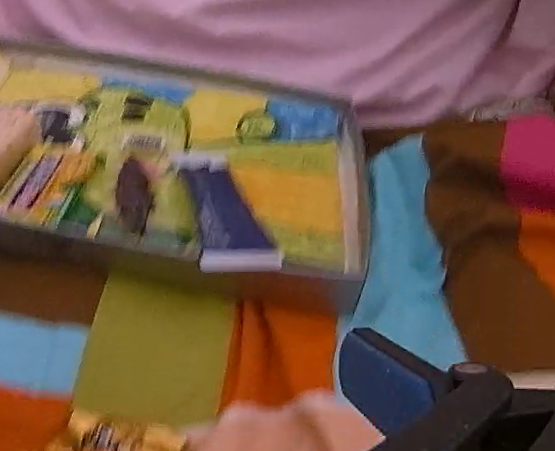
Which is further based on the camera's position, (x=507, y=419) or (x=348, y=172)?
(x=348, y=172)

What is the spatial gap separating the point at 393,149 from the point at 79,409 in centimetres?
30.2

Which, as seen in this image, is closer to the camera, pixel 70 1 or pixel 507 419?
pixel 507 419

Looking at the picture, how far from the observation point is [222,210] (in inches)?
14.66

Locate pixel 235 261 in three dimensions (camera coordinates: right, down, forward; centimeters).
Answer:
(-2.2, 1.9, 32.6)

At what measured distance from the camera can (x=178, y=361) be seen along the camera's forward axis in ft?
1.061

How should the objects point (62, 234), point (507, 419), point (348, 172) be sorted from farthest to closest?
point (348, 172), point (62, 234), point (507, 419)

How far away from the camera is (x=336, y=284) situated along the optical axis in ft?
1.123

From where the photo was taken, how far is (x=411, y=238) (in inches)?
16.28

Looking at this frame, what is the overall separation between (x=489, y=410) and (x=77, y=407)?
262 mm

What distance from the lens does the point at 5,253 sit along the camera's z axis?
349mm

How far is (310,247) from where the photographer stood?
15.88 inches

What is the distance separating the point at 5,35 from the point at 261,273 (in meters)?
0.372

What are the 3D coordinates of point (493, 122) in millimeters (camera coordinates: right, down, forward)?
(158, -70, 413)

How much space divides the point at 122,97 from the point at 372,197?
0.240 m

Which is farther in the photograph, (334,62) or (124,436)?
(334,62)

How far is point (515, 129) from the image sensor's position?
39.9cm

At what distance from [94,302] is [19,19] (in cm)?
33.8

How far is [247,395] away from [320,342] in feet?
0.171

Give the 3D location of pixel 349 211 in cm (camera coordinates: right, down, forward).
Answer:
(5.2, -1.0, 43.3)

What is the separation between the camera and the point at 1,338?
0.307 meters

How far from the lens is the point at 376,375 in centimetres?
11.5

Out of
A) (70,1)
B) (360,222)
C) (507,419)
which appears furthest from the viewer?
(70,1)
